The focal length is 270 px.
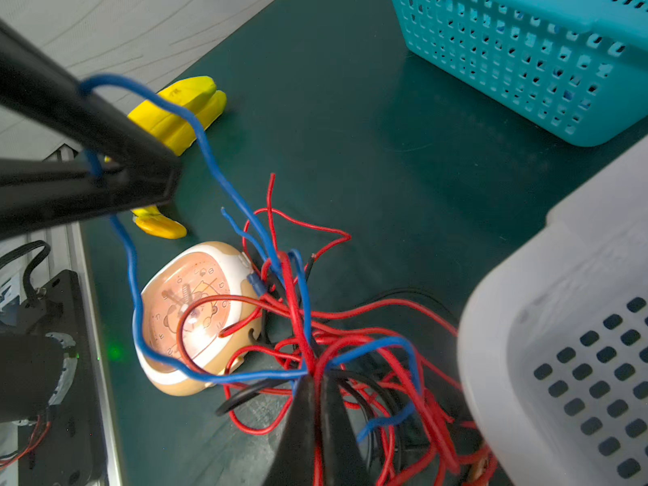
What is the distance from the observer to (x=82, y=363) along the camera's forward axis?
0.250 metres

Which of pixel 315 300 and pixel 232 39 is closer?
pixel 315 300

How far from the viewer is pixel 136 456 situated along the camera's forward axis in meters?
0.216

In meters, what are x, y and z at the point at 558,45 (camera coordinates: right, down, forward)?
(0.129, -0.103, 0.151)

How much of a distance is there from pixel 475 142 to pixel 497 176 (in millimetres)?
35

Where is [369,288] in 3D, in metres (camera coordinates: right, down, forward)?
(0.035, 0.033, 0.214)

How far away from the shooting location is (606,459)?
149 millimetres

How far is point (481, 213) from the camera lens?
0.212m

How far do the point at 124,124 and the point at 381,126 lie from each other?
0.234 metres

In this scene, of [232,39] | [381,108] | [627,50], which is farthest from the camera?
[232,39]

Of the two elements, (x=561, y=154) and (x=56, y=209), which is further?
(x=561, y=154)

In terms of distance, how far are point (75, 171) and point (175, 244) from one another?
219mm

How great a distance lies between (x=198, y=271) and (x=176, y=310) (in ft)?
0.107

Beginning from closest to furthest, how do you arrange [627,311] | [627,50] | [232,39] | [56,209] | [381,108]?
[56,209]
[627,50]
[627,311]
[381,108]
[232,39]

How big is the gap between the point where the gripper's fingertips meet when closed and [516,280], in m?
0.078

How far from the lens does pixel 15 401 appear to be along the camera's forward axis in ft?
0.677

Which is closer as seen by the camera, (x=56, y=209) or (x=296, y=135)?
(x=56, y=209)

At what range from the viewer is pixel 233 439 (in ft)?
0.660

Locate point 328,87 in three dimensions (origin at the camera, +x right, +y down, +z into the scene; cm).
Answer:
(0.5, -16.4, 30.2)

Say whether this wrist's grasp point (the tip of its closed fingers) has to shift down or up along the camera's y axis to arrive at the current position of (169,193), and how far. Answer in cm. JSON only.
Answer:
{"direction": "up", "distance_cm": 6.3}

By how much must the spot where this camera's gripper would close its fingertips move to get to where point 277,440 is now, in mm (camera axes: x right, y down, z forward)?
(-30, 81, 98)

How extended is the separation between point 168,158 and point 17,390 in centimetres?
25.6

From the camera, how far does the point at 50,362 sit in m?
0.233

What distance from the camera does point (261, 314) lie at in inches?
8.45

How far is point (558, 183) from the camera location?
20.5 cm

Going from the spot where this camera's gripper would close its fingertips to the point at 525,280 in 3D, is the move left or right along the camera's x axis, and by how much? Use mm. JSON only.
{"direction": "right", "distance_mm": 73}

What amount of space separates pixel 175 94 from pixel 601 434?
0.406 meters
